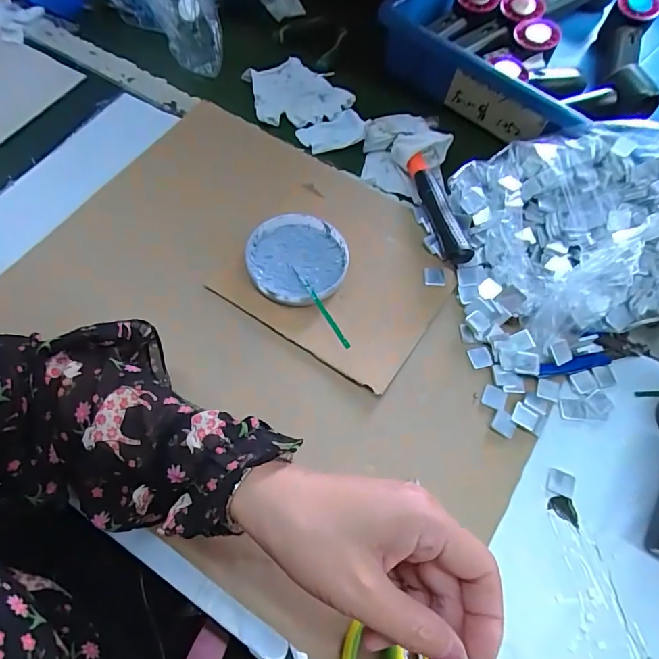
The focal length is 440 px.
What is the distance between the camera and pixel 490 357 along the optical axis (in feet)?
1.42

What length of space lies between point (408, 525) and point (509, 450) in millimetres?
220

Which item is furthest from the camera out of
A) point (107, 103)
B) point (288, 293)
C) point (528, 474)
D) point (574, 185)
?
point (107, 103)

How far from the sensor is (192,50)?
2.079ft

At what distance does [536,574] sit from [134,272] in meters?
0.67

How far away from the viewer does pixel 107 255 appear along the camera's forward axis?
0.69 metres

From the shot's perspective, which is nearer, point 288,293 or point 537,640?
point 537,640

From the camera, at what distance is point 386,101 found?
0.62 m

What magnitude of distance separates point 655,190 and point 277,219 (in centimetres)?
38.0

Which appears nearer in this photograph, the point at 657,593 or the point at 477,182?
the point at 657,593

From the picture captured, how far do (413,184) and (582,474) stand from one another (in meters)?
0.35

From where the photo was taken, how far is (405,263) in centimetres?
47.3

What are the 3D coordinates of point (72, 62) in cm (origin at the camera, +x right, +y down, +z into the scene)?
(-34.2, -35.1, 59.0)

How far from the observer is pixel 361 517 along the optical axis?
0.21m

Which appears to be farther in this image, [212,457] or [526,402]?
[526,402]

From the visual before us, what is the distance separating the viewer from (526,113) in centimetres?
56.7

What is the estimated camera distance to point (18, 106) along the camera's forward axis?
561 millimetres

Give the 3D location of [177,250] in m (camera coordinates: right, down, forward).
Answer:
(-0.242, -0.122, 0.695)

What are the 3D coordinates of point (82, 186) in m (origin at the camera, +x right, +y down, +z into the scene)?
(-0.287, -0.163, 0.504)

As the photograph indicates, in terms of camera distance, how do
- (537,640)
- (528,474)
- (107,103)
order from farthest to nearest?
(107,103) → (528,474) → (537,640)

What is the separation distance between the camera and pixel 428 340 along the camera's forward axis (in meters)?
0.43

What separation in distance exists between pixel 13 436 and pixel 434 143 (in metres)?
0.51

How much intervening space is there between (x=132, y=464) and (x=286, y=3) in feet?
2.56
